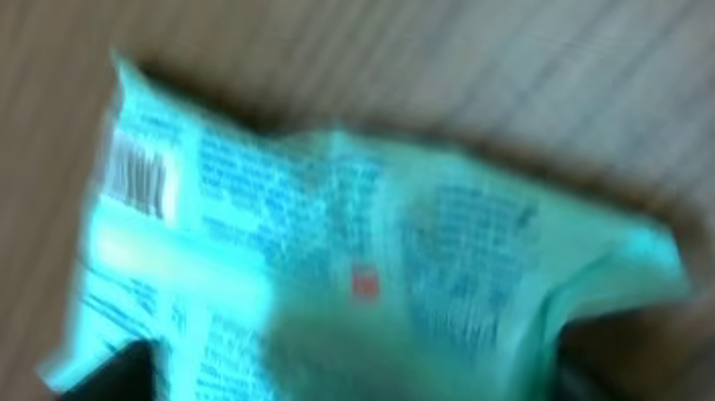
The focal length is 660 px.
**Question:** How far does the hand need to go straight ahead to be even with the packet seen at (x=355, y=274) (centimeters)? Reply in plain English.
**Answer:** It's 2.5 cm.

